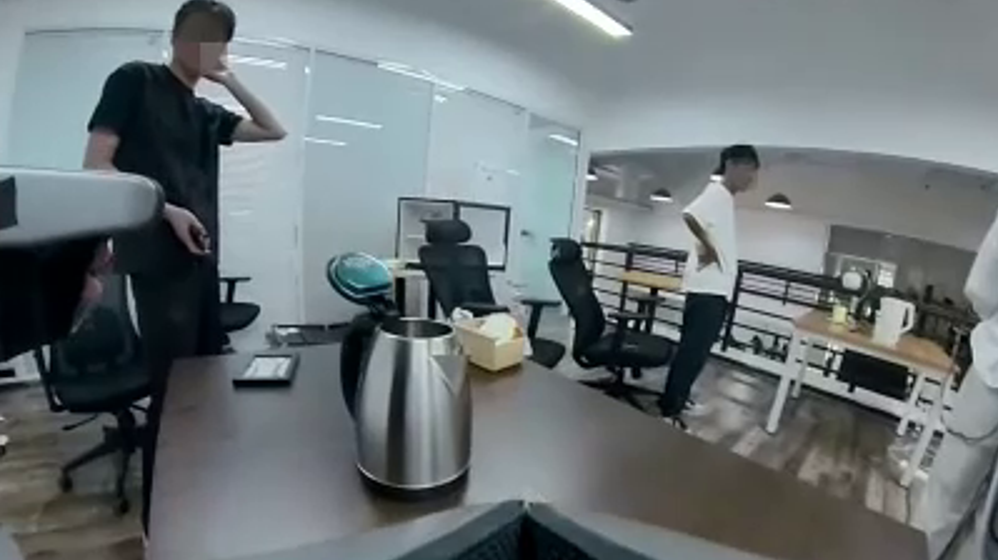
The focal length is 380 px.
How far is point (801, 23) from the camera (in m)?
2.516
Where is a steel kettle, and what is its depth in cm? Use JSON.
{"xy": [406, 403], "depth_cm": 42.0}
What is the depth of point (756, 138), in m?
3.112
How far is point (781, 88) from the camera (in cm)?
282.8
